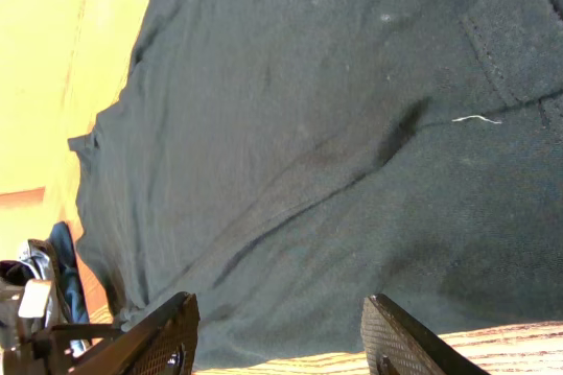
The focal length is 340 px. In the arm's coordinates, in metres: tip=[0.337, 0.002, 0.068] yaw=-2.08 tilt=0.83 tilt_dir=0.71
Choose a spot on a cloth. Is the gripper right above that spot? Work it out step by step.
Cloth: at (292, 192)
Spot straight below the gripper: (409, 244)
Offset right in the image ≈ -0.073 m
Offset up in the image ≈ 0.013 m
Image right, in the arm's axes = (cos(yaw), sin(yaw)) = (cos(-2.08), sin(-2.08)) = (-0.487, -0.873)
Image up, in the arm's axes = (-sin(yaw), cos(yaw)) = (0.873, -0.487)
Move = offset right × image right + offset up × image up = -0.073 × (-0.487, -0.873) + 0.013 × (0.873, -0.487) = (0.047, 0.057) m
Goal = tip + move = (0.337, 0.002) + (0.047, 0.057) = (0.384, 0.059) m
Distance to move = √(0.047² + 0.057²) = 0.074 m
Lined up (within 0.02 m)? 0.074 ≥ 0.02, so no
